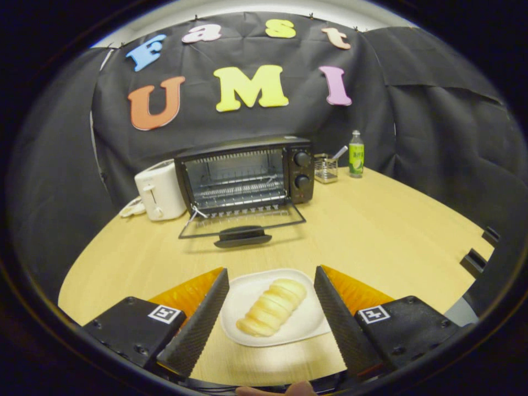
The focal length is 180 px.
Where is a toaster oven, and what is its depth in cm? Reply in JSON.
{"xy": [226, 169], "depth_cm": 58.1}
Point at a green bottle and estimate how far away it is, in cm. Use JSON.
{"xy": [355, 143], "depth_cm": 57.6}
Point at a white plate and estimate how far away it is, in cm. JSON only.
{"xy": [304, 326], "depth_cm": 16.9}
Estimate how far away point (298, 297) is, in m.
0.196
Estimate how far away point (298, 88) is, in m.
0.696
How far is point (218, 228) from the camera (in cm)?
38.2
